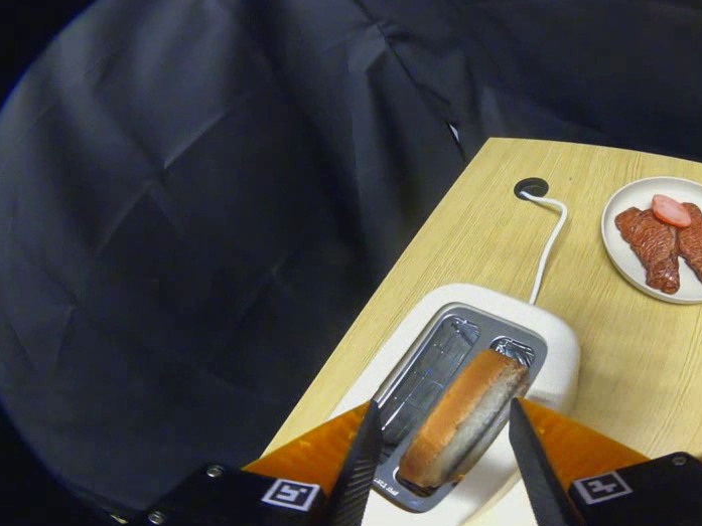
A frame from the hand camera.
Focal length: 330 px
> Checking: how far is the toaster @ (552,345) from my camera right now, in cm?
16.1 centimeters.
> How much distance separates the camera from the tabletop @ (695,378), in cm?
16.7 centimeters.
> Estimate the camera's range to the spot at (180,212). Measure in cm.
65.7 centimeters.
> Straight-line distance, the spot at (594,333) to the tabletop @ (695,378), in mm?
135 millimeters.
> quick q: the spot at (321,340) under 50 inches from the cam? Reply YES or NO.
YES.
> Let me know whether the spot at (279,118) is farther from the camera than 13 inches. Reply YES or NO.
YES.
